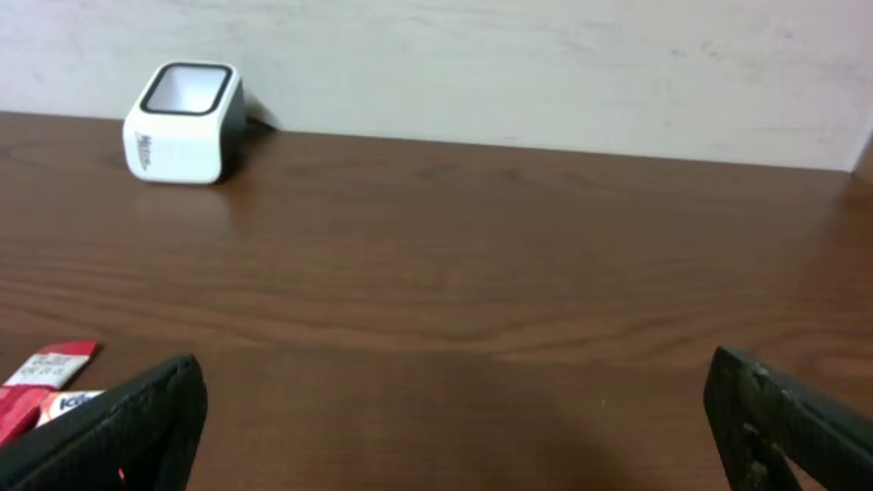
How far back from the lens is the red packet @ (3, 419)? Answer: 24.7cm
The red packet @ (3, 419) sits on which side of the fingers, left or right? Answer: left
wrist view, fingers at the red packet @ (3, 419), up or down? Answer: down
